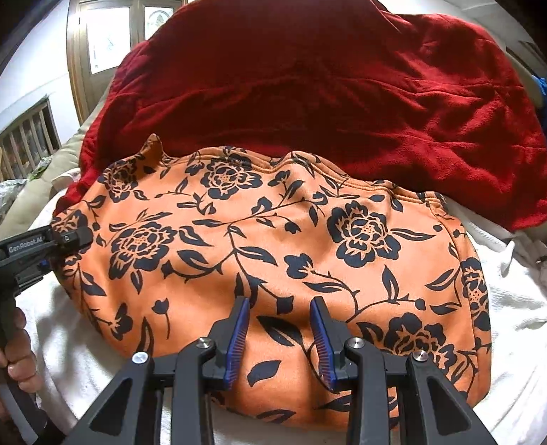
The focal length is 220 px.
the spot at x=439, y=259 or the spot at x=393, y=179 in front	The spot at x=439, y=259
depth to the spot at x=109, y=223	23 cm
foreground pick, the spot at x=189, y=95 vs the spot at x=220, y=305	The spot at x=220, y=305
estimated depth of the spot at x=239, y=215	23 cm
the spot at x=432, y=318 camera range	13 cm
